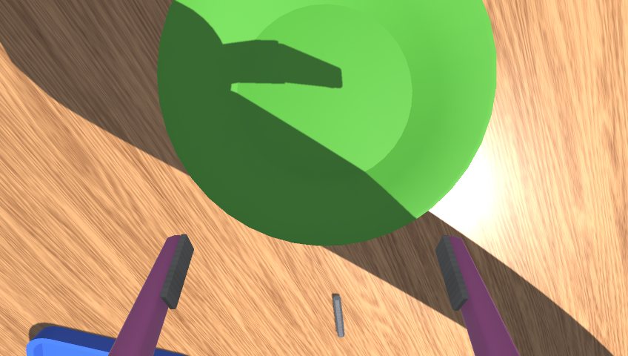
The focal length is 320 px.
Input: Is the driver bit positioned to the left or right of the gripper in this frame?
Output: Right.
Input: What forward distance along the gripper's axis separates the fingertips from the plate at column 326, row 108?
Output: 11 cm.
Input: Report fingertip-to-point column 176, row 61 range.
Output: 14 cm.
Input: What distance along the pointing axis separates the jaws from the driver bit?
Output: 4 cm.
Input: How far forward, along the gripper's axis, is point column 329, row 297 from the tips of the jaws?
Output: 5 cm.
